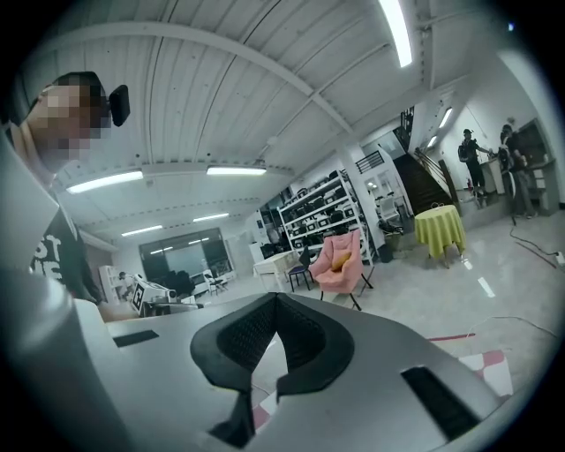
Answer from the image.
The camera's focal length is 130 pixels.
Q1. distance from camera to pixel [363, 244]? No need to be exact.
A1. Around 2.52 m

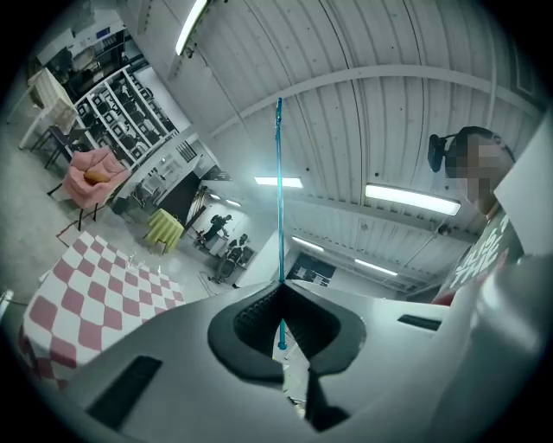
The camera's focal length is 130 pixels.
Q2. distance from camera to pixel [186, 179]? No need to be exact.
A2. Around 6.56 m

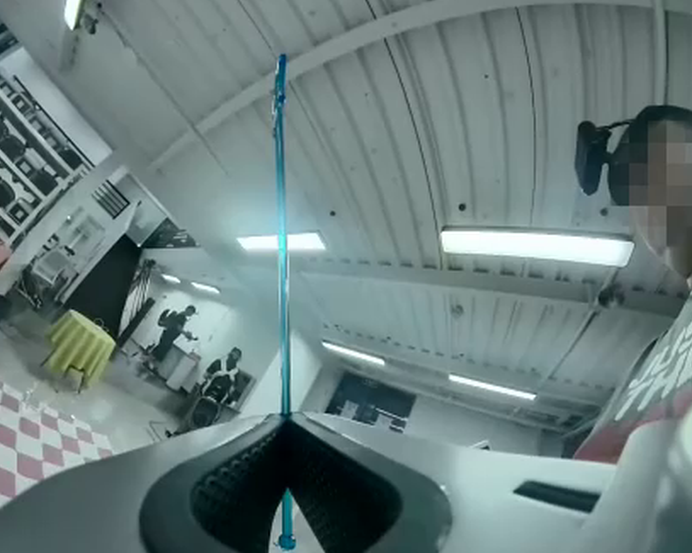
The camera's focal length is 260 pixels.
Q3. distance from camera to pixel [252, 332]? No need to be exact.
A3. Around 4.58 m

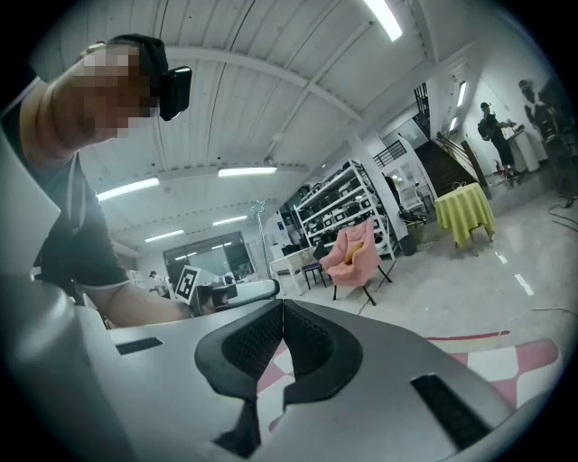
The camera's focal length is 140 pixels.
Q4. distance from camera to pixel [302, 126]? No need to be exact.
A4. Around 2.21 m

